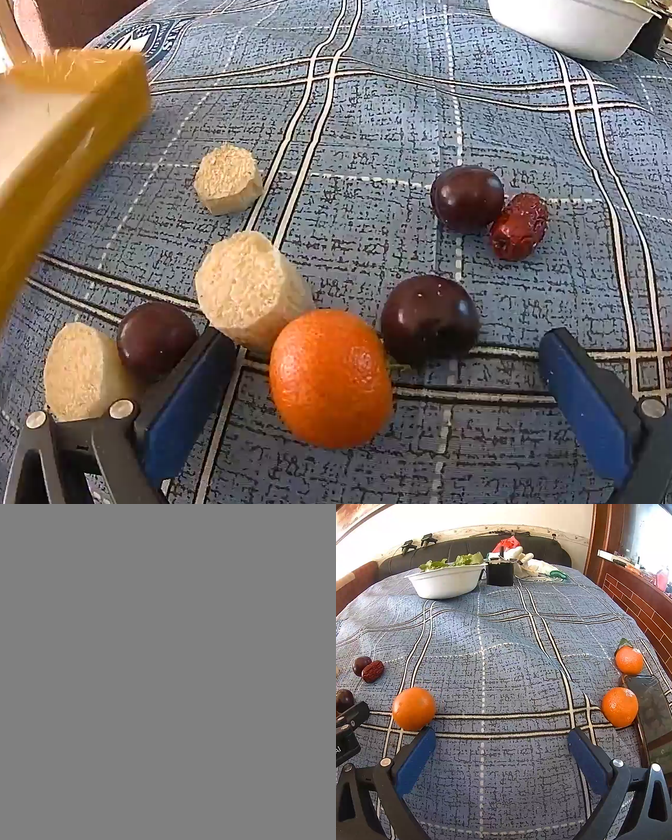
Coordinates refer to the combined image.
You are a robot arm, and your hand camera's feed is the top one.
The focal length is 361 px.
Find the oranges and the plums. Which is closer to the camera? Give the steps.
Oranges: pixel (331, 379), depth ~ 7.4 cm
Plums: pixel (430, 319), depth ~ 9.9 cm
Compare the depths: 7.4 < 9.9
Answer: oranges
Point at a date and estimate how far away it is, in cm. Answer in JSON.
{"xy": [518, 226], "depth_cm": 12.2}
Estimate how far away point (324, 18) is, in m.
0.25
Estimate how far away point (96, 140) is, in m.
0.14
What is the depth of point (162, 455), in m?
0.06
